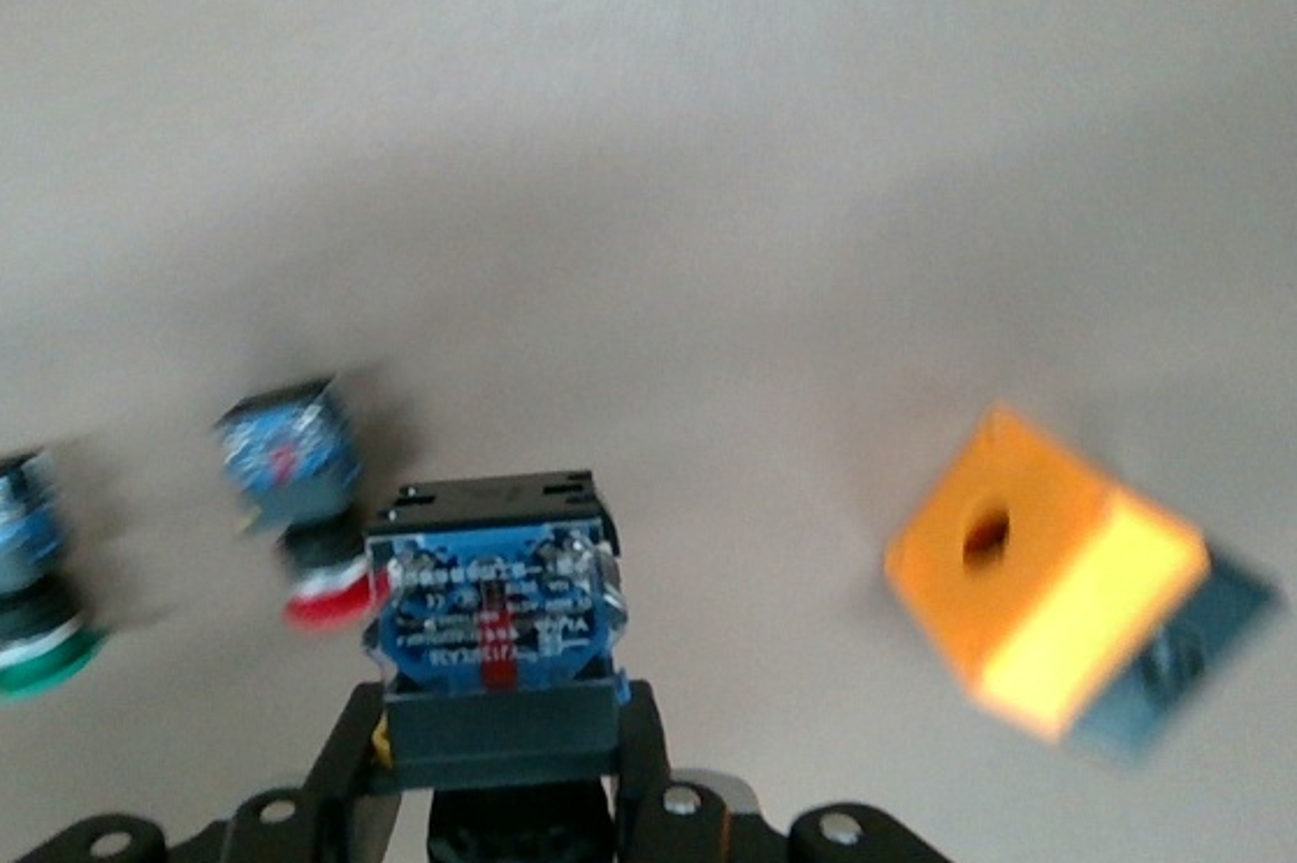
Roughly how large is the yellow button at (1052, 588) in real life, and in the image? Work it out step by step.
Physical size ≈ 8.1 cm
Edges: (929, 498), (1136, 650)
Size in the image = √((1136 - 929)² + (650 - 498)²) = 257 px
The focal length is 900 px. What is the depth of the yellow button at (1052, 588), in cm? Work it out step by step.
Depth = focal length · physical size / size in the image = 900 · 8.1 / 257 = 28.4 cm
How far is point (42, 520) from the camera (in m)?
0.306
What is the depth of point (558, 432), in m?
0.314
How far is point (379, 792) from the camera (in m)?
0.138
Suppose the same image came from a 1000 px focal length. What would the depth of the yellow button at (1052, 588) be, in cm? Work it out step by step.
Depth = focal length · physical size / size in the image = 1000 · 8.1 / 257 = 31.5 cm
